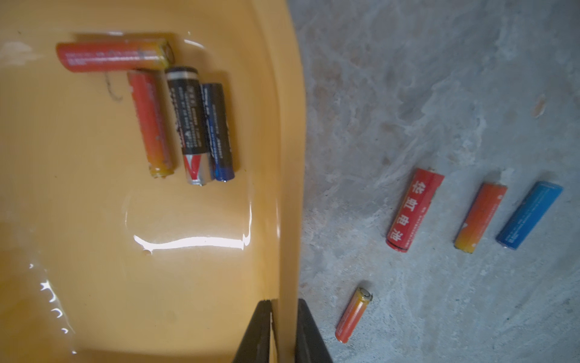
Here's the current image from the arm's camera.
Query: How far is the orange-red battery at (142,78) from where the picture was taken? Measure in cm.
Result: 9.5 centimeters
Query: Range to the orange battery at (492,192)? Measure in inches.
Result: 4.9 inches
